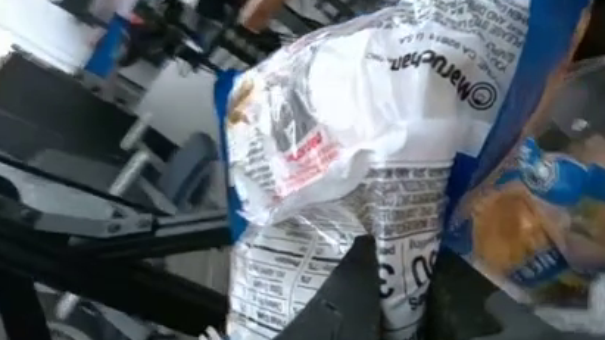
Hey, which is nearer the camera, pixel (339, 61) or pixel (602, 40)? Pixel (339, 61) is closest.
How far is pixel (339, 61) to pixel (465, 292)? Close to 0.057 metres.
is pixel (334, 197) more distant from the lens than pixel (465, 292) yes
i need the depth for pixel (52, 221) The camera is 0.344 metres from pixel (52, 221).
